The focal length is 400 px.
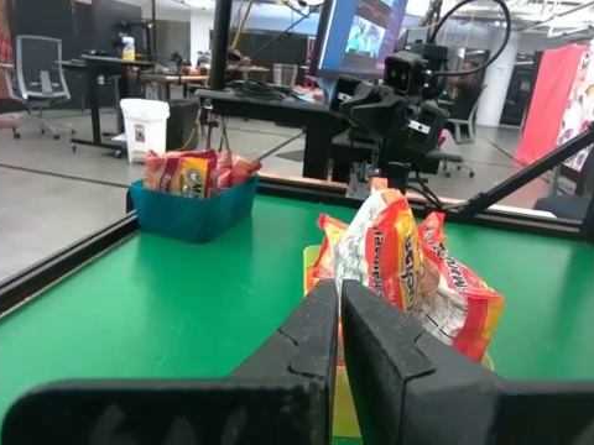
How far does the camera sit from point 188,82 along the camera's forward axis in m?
4.482

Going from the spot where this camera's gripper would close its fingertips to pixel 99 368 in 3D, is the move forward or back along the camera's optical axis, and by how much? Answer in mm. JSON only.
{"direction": "forward", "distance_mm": 208}

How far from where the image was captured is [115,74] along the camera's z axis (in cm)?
405.4

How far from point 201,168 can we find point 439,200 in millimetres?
457

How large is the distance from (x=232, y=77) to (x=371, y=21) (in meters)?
0.459

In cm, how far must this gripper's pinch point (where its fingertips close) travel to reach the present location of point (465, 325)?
15.8

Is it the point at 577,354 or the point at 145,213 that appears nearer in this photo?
the point at 577,354

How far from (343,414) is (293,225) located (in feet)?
1.295

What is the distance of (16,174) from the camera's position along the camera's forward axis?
11.211ft

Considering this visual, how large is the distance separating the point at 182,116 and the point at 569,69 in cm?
452.7

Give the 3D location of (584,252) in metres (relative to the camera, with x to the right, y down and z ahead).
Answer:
(0.472, 0.050, 0.644)

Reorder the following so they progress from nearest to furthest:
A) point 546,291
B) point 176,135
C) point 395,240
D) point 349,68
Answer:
point 395,240
point 546,291
point 349,68
point 176,135

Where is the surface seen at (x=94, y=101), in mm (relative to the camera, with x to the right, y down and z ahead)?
(-2091, -1246, 4158)

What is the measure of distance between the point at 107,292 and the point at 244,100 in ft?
2.766

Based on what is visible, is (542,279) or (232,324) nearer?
(232,324)

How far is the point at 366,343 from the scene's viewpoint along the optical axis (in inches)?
3.05

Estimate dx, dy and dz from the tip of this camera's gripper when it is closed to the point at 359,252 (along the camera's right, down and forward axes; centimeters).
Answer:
(2.7, -0.1, 14.2)

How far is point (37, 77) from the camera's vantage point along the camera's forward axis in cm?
456.4

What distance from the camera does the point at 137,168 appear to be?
391.9 centimetres

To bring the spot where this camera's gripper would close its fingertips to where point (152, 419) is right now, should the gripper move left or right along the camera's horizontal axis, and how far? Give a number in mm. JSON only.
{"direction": "left", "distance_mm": 25}

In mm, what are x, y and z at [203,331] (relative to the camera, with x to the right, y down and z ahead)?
(-87, 102, 373)

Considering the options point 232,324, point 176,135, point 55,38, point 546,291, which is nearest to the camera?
point 232,324

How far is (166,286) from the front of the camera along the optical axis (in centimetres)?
44.3

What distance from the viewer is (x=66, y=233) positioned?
2499mm

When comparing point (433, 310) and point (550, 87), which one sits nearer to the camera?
point (433, 310)

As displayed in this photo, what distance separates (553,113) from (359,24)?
495.4cm

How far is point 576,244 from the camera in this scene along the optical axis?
677 millimetres
